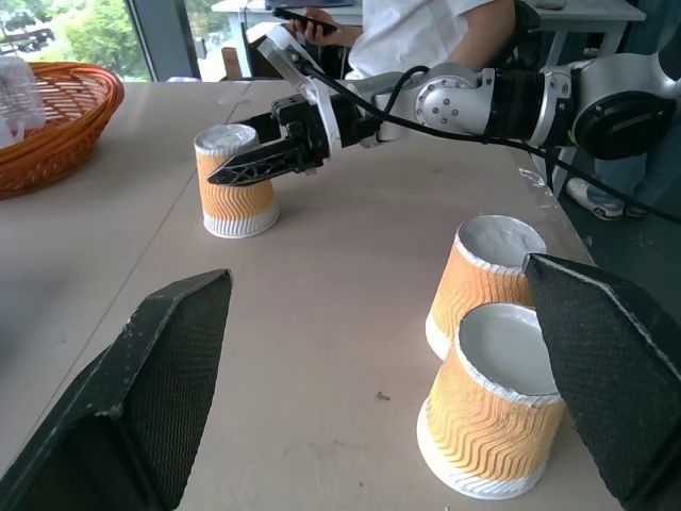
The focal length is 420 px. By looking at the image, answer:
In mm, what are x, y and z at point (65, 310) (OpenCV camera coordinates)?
(-211, 41, 315)

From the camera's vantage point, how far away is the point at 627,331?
0.218 feet

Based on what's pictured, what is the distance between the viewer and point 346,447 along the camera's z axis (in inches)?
9.24

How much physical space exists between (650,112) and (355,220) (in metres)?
0.245

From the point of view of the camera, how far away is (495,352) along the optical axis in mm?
188

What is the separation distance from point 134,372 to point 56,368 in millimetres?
276

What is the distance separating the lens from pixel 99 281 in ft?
1.112

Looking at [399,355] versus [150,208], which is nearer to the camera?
[399,355]

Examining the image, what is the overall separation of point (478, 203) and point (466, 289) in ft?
0.623

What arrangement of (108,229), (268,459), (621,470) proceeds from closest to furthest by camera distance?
(621,470), (268,459), (108,229)

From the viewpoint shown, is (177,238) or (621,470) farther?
(177,238)

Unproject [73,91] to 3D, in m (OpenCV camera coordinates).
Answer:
(-0.343, -0.213, 0.526)

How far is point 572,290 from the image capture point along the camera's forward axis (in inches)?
3.20

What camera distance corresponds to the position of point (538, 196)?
420mm

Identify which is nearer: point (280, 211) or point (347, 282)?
point (347, 282)

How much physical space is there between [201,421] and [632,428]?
74 mm

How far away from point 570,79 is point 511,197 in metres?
0.121

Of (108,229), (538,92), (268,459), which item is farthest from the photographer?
(108,229)

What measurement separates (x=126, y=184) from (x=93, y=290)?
0.536ft

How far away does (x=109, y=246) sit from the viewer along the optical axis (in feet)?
1.221

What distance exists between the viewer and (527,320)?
201 millimetres

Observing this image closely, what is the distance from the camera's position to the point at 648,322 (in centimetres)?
6.5

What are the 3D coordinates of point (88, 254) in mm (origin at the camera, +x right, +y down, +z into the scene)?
(-223, -2, 364)
